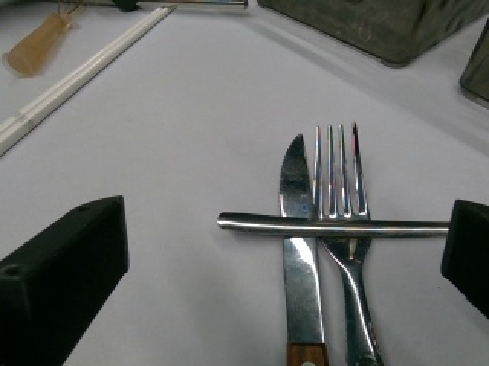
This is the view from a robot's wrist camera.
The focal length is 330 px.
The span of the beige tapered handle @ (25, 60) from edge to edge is 2.4 cm.
